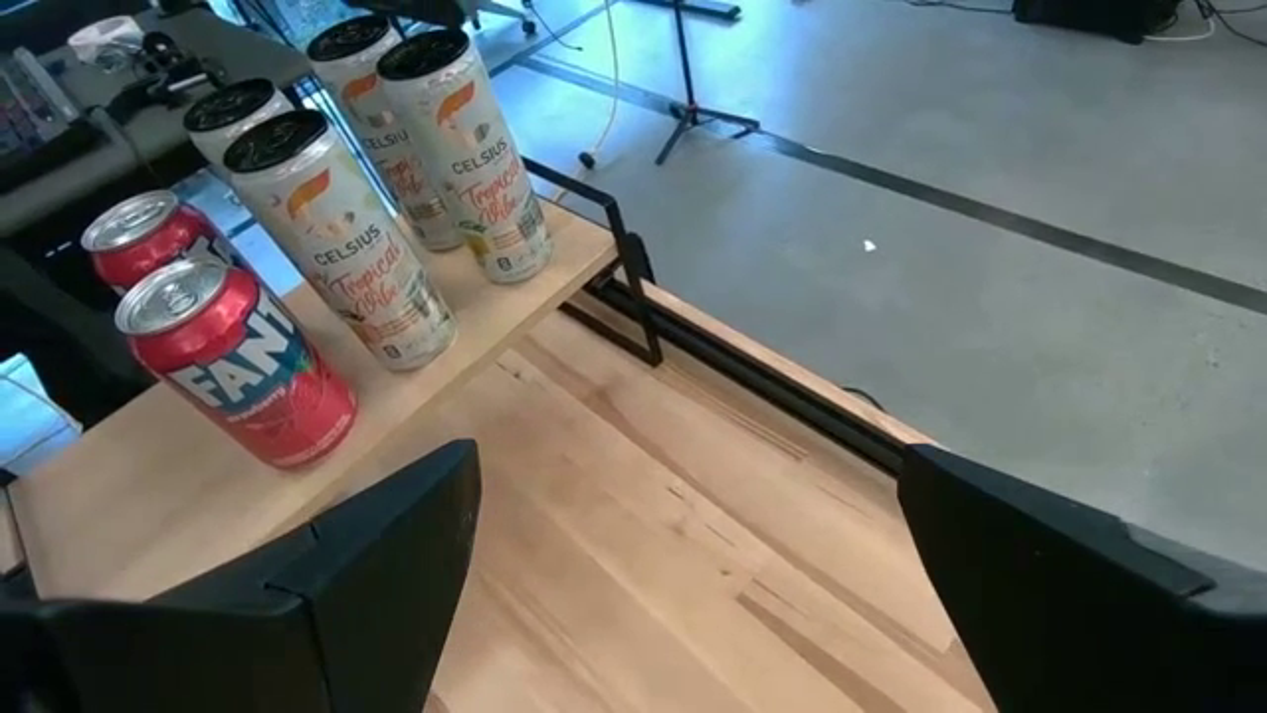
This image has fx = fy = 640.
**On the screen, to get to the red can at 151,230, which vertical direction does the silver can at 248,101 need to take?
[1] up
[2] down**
[2]

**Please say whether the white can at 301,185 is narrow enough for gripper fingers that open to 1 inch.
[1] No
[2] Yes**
[1]

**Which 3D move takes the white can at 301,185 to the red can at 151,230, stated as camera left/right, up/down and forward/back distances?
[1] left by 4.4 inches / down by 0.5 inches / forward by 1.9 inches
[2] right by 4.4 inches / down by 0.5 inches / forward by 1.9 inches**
[1]

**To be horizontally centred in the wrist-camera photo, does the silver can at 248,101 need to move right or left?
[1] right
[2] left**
[1]

